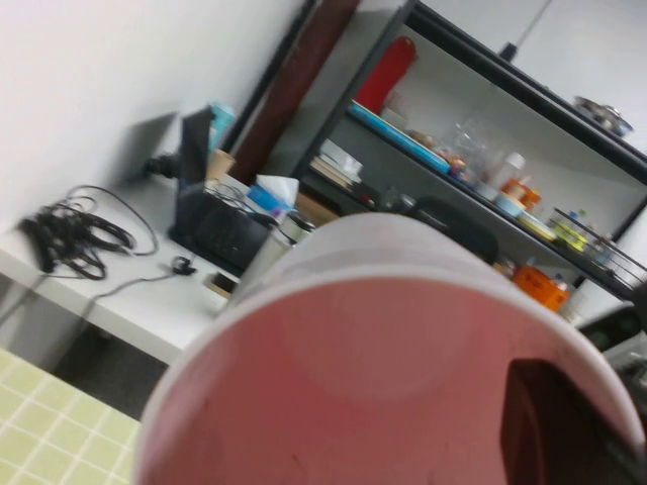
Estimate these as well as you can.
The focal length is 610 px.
[INFO] distance camera to the spot at pixel (513, 117) (meters): 2.14
[INFO] the spot at pixel (455, 114) vs the spot at pixel (521, 432) nearer camera: spot at pixel (521, 432)
[INFO] the spot at pixel (583, 427) depth from viewpoint (meters): 0.09
[INFO] distance from the spot at pixel (521, 432) to the spot at pixel (455, 114) (meters): 2.15
[INFO] Euclidean the spot at pixel (523, 27)–the spot at pixel (544, 141) (meters): 0.39
[INFO] the spot at pixel (544, 141) distance to camera (meters): 2.15
[INFO] true distance the spot at pixel (583, 427) to the spot at pixel (513, 117) (meters): 2.20
